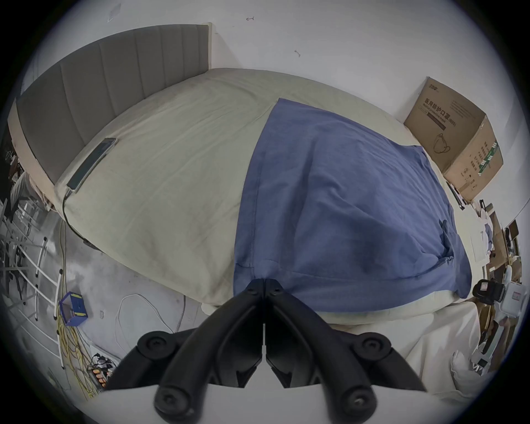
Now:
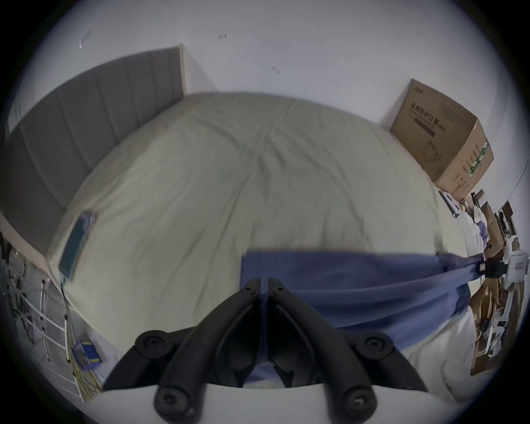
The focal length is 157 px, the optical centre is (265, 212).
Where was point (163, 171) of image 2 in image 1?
[188, 109]
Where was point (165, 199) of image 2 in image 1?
[187, 123]
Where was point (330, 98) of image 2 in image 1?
[348, 84]
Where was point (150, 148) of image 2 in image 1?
[177, 97]
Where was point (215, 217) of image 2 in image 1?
[230, 134]
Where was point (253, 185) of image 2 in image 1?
[267, 120]
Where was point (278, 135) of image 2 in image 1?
[294, 98]
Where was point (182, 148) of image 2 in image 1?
[207, 97]
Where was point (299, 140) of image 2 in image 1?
[313, 104]
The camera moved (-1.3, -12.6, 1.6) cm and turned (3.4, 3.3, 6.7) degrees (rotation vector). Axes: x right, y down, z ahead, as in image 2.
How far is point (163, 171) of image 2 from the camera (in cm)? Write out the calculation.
In image 1: (188, 109)
Lens distortion: too large to triangulate
Estimated depth ≈ 29.8 cm
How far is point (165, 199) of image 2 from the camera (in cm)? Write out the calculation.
In image 1: (187, 123)
Lens distortion: too large to triangulate
Estimated depth ≈ 25.5 cm
